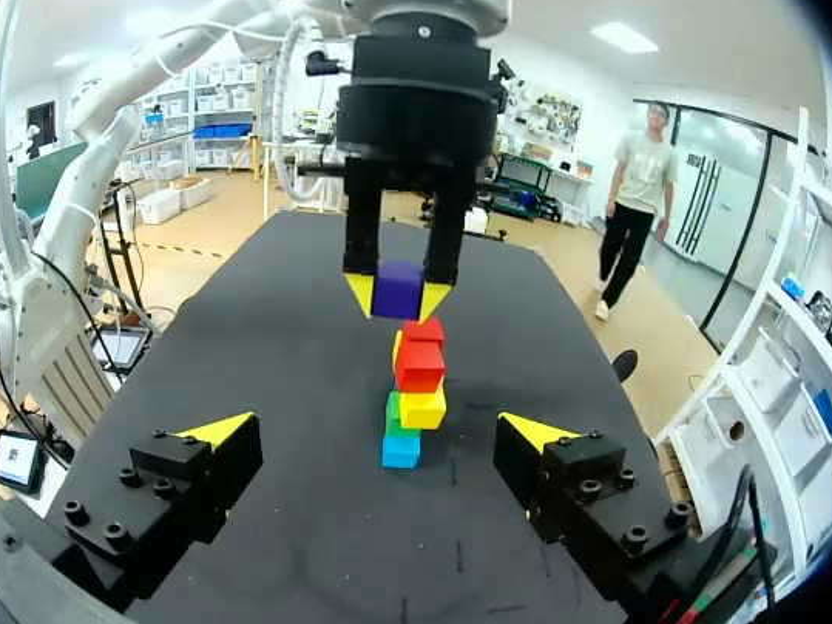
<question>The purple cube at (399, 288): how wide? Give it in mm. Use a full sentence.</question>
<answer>The real-world width of the purple cube at (399, 288) is close to 32 mm.</answer>
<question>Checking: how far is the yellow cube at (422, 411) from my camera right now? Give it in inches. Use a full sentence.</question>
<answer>Measured from the camera, the yellow cube at (422, 411) is 9.5 in away.</answer>
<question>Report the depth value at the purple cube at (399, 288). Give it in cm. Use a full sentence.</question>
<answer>From the viewpoint of this photo, the purple cube at (399, 288) is 21.7 cm away.</answer>
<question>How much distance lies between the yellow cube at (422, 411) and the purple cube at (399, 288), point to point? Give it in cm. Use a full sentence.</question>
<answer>The actual distance between the yellow cube at (422, 411) and the purple cube at (399, 288) is close to 9.8 cm.</answer>
